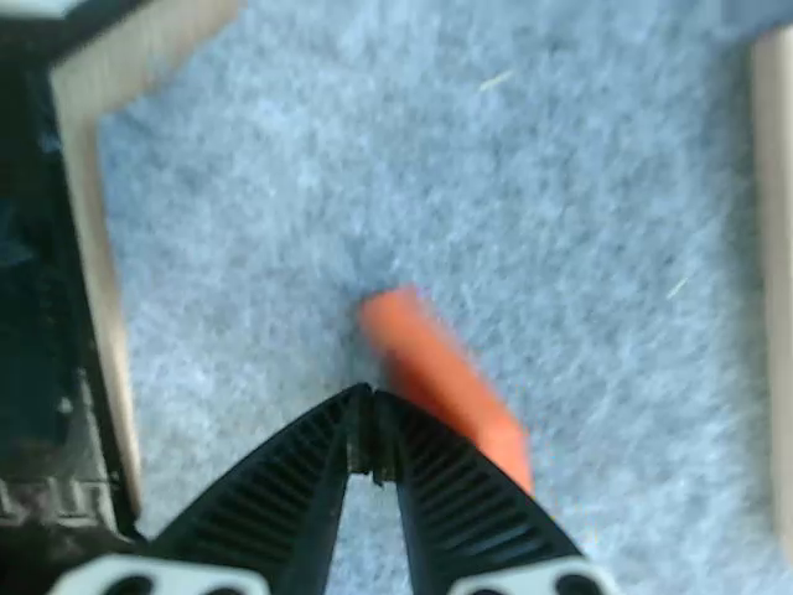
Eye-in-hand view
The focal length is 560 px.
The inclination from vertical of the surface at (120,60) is 86 deg.
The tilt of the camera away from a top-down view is 19 deg.
